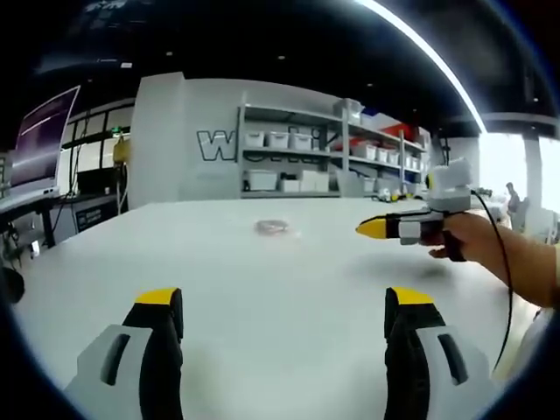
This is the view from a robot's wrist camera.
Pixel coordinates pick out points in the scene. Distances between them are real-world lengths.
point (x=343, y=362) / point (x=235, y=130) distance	2.94 m.
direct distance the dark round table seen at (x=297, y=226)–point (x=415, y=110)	Can't see any dark round table.
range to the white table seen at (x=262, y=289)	0.20 m.
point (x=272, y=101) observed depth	2.74 m.
